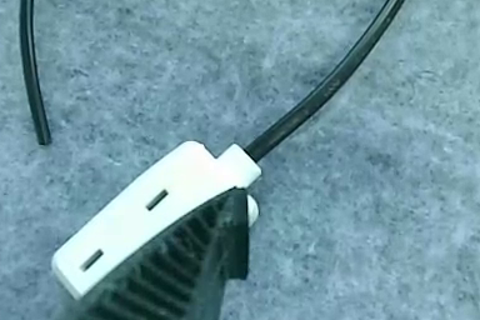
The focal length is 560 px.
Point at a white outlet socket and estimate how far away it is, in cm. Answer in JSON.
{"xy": [140, 221], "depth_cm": 14.8}
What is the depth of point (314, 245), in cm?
16.3
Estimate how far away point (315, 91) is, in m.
0.17
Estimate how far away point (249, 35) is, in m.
0.19
